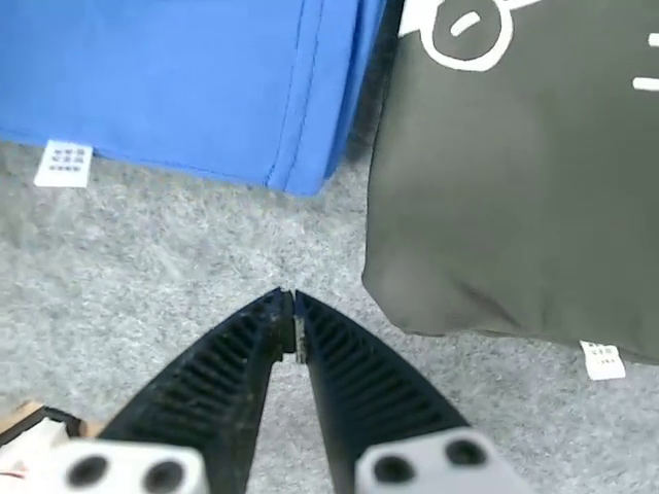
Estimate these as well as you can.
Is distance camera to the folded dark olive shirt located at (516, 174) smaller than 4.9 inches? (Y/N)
N.
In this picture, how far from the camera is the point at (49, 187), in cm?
18.3 centimeters.
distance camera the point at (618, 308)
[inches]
6.9 inches.
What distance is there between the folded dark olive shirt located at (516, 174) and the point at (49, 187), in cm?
17.3 centimeters.
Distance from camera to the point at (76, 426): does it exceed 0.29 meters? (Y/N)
N.
